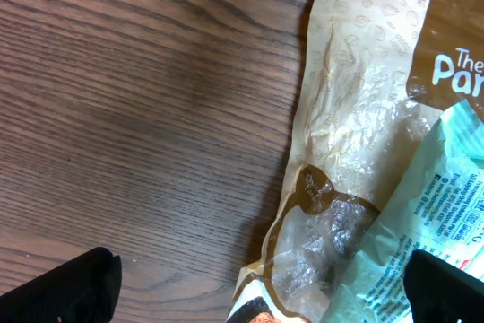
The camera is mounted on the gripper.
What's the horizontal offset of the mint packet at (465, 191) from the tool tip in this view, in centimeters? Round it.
right by 7 cm
